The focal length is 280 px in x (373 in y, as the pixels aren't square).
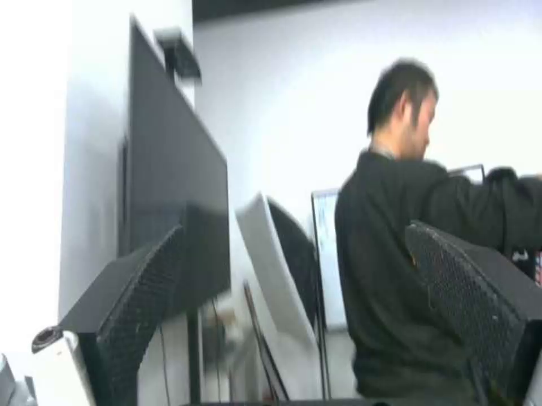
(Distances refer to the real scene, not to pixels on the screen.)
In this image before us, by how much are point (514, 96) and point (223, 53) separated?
9.752 ft

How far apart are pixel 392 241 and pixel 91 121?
0.90 metres

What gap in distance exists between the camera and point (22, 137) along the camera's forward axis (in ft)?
2.25

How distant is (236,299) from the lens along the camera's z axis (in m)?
2.83

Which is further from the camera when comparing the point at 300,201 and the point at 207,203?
the point at 300,201

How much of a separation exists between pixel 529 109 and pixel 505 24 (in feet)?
2.30

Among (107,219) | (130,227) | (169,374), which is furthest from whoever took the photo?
(169,374)

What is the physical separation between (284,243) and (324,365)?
1121 millimetres

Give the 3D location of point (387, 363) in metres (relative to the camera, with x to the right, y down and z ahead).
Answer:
(0.316, 0.326, 0.771)

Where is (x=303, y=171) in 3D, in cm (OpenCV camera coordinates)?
(31.0, -28.8, 292.5)

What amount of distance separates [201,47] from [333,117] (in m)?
1.59

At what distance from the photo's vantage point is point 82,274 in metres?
0.73

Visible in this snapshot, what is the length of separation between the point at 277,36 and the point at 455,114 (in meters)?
1.97

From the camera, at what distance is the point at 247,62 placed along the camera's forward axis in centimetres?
320.4

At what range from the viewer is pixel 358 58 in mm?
2956

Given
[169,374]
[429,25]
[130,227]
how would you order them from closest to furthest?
[130,227] → [169,374] → [429,25]

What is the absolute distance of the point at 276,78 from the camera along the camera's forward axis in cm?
311.5

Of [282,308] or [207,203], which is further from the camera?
[282,308]

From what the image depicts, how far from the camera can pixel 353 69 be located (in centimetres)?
295.6

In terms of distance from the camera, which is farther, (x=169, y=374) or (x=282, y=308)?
(x=282, y=308)

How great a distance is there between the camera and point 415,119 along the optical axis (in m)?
0.85

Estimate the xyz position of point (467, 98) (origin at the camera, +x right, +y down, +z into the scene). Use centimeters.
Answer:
(189.8, -81.0, 269.5)

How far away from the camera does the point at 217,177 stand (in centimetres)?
138.6
